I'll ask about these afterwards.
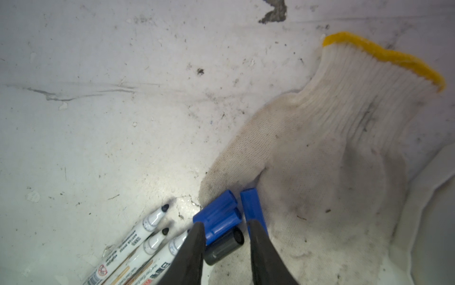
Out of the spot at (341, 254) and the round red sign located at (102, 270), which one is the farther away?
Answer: round red sign located at (102, 270)
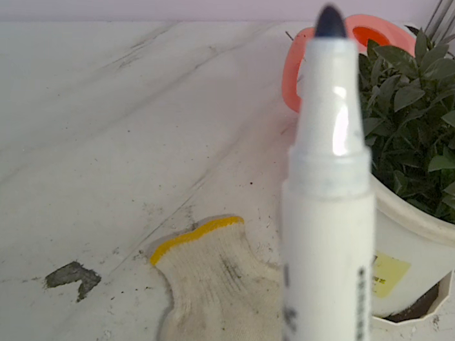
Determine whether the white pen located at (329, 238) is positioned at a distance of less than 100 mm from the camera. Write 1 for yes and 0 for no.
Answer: 1
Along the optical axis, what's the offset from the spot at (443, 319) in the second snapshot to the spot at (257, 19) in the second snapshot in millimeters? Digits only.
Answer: 225
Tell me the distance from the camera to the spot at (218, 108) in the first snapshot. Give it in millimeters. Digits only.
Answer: 130
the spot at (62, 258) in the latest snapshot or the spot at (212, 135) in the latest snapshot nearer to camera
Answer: spot at (62, 258) in the latest snapshot
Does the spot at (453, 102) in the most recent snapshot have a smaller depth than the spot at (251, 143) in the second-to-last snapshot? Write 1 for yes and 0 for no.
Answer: 0
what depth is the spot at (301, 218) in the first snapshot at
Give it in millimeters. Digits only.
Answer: 116
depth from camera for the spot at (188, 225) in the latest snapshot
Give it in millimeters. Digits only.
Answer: 369
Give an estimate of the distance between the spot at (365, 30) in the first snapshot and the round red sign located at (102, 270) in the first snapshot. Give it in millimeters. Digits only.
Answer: 273
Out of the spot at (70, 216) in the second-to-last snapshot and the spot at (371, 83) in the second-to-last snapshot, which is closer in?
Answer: spot at (371, 83) in the second-to-last snapshot
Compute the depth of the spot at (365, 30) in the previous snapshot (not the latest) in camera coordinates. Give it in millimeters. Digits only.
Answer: 113
